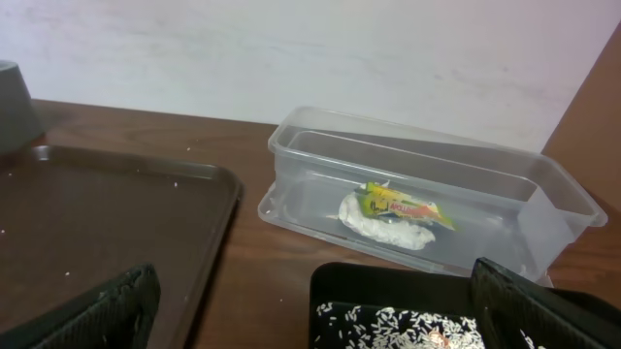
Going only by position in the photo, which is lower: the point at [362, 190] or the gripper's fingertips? the gripper's fingertips
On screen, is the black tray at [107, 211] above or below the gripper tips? above
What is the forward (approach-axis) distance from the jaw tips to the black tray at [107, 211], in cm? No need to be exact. 22
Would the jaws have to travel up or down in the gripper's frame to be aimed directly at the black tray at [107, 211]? down
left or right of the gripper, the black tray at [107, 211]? left
